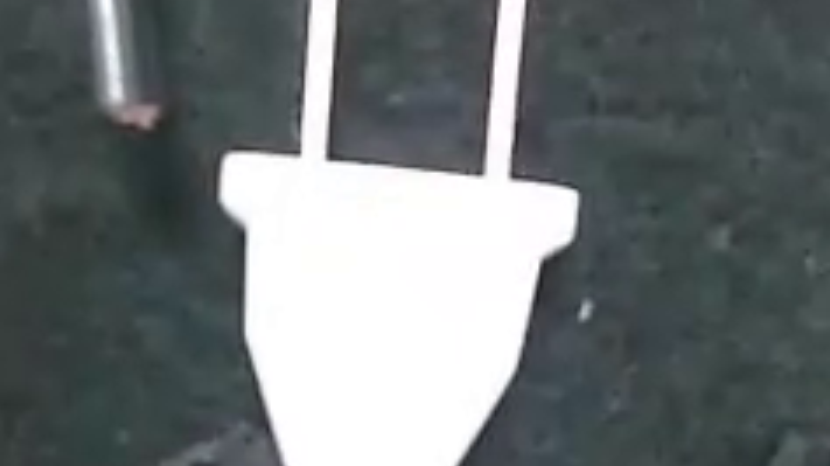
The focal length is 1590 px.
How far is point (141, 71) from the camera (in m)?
0.113
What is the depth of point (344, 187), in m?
0.112
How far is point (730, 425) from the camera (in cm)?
12.0
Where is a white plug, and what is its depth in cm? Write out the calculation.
Location: (393, 275)
Edges: (250, 349), (531, 308)
Size in the image = sqrt((531 - 250)**2 + (349 - 308)**2) = 284 px
True size ~ 2.0 cm
Distance from the camera = focal length * true size / size in the image = 1590 * 2.0 / 284 = 11.2 cm
